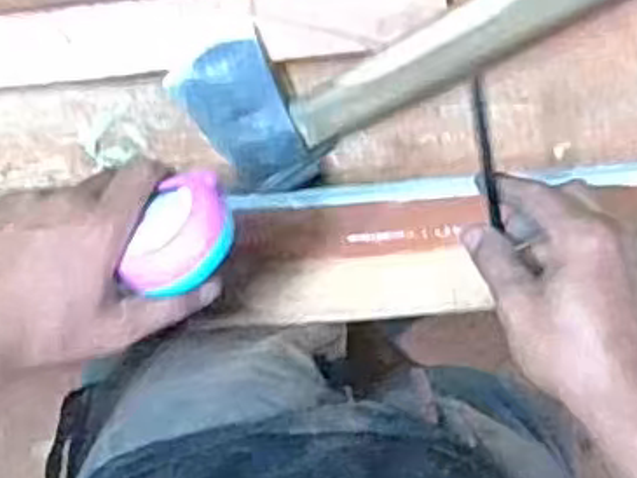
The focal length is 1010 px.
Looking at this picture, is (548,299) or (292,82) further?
(292,82)

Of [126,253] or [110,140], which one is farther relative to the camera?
[110,140]

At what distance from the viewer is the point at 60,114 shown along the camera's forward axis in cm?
73.1

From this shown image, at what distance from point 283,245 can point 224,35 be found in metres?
0.149

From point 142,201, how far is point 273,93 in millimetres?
175

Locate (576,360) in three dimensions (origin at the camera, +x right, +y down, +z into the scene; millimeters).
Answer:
(123, 58, 477)

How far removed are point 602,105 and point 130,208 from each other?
1.182 ft

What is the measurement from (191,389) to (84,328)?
0.340ft

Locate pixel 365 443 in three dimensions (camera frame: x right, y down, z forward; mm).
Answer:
(25, 107, 525)

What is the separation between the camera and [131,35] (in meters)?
0.705

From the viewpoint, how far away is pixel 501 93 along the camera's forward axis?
71.8 centimetres

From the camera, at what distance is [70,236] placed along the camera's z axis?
510 mm

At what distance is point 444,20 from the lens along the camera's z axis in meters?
0.661

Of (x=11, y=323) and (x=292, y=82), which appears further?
(x=292, y=82)

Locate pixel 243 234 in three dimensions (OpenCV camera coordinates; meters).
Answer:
(-0.051, -0.003, 0.685)

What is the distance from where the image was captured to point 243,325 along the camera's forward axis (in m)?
0.712

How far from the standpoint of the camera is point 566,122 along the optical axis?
0.717 metres

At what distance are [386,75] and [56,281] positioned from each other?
279 millimetres

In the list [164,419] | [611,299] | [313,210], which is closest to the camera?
[611,299]

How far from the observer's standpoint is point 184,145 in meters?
0.732

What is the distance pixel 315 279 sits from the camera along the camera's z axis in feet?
2.301

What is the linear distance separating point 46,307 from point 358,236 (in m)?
0.255

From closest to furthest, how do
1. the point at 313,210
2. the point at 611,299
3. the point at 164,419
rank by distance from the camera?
the point at 611,299, the point at 164,419, the point at 313,210
